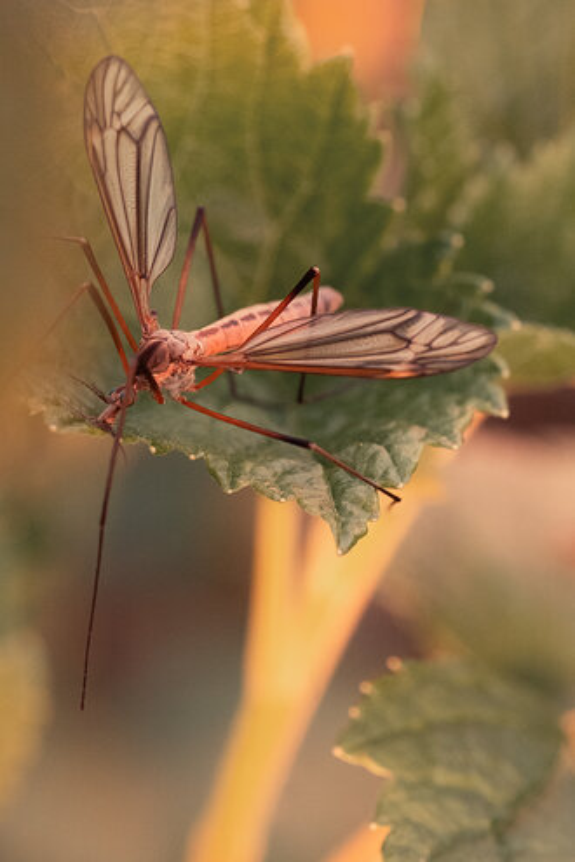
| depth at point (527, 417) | 128 mm |
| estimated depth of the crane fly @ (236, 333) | 116 mm |
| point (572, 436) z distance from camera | 129 mm |
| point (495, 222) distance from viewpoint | 123 mm |
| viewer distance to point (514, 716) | 130 mm |
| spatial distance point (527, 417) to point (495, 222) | 16 mm |
